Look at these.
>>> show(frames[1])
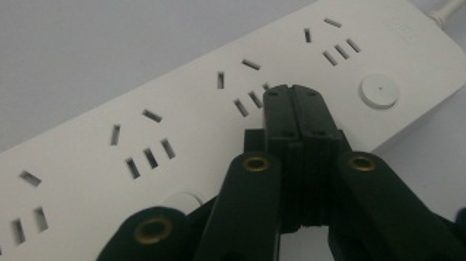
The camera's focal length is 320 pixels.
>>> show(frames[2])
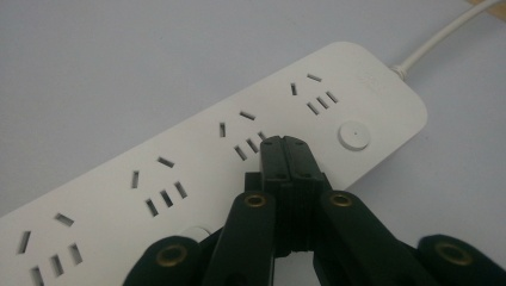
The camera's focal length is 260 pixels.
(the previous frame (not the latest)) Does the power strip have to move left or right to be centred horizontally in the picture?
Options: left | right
right

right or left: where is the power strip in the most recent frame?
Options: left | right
right

